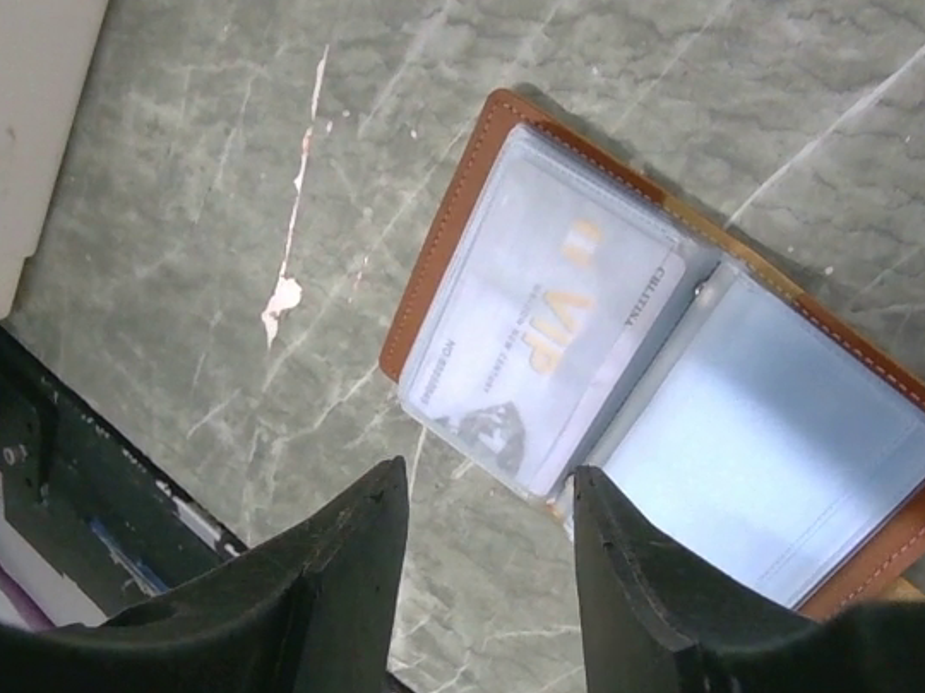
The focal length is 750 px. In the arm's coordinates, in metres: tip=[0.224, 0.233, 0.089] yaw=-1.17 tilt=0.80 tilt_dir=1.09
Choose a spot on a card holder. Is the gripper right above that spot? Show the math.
Card holder: pixel (867, 449)
Spot straight below the gripper: (627, 399)
Offset right in the image ≈ 0.062 m
Offset up in the image ≈ 0.000 m
Image right, in the arm's axes = (cos(yaw), sin(yaw)) = (cos(-1.17), sin(-1.17)) = (0.390, -0.921)
Image up, in the arm's axes = (-sin(yaw), cos(yaw)) = (0.921, 0.390)
Move = offset right * image right + offset up * image up = 0.062 * (0.390, -0.921) + 0.000 * (0.921, 0.390) = (0.024, -0.057) m
New position = tip + move = (0.224, 0.233) + (0.024, -0.057) = (0.248, 0.176) m
Distance to move = sqrt(0.024^2 + (-0.057)^2) = 0.062 m
Lined up (within 0.02 m)? 0.062 >= 0.02, so no
